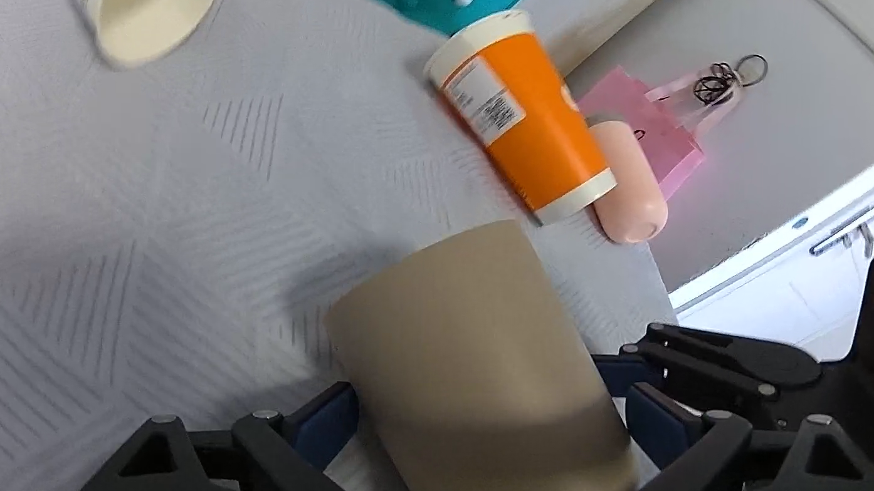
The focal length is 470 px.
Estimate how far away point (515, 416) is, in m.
0.12
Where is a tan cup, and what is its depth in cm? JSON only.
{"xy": [473, 374], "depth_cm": 12.3}
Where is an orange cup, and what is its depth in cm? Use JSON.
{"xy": [494, 69], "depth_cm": 26.0}
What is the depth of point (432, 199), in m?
0.24
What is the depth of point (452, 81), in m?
0.27
